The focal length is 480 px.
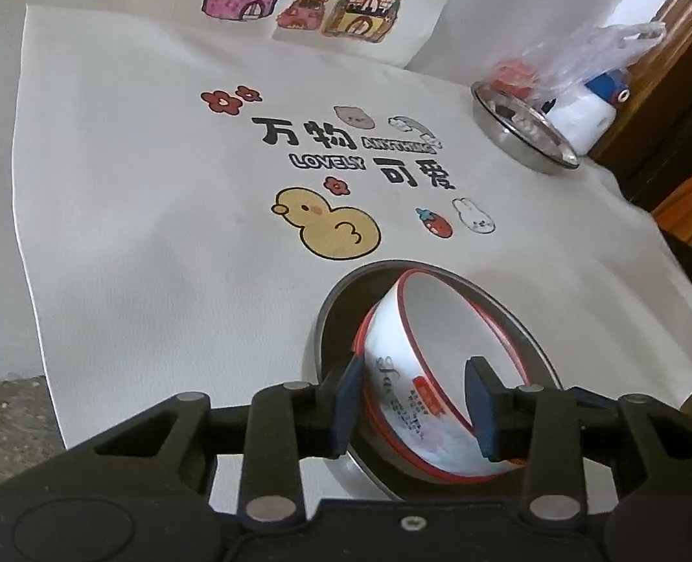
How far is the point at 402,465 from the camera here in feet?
0.529

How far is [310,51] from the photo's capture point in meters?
0.473

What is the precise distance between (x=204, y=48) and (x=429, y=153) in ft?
0.755

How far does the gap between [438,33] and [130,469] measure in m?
0.610

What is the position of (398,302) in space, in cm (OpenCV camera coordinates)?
(1.8, 0.7, 16.4)

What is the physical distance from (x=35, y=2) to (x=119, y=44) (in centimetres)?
10.3

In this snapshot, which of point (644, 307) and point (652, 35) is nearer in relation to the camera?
point (644, 307)

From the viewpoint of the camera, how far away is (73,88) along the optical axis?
0.888ft

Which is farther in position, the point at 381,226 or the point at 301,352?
the point at 381,226

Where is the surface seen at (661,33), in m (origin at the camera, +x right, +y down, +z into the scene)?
(0.416, -0.335, 0.488)

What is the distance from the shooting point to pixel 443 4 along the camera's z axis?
1.678 feet

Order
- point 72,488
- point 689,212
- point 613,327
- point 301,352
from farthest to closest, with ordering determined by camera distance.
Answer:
point 689,212 → point 613,327 → point 301,352 → point 72,488

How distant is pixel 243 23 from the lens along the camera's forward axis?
427 millimetres

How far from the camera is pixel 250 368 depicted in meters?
0.213

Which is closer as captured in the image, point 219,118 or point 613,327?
point 219,118

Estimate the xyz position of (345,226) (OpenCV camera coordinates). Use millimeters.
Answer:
(0, -35, 312)

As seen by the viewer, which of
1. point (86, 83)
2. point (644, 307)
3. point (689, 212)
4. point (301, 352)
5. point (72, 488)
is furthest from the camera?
point (689, 212)

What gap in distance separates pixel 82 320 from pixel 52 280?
0.024 meters

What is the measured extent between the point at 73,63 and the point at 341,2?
0.955ft

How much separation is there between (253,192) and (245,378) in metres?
0.128

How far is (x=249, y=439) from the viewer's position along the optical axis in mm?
83

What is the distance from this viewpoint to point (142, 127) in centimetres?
28.0

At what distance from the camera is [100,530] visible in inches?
2.08
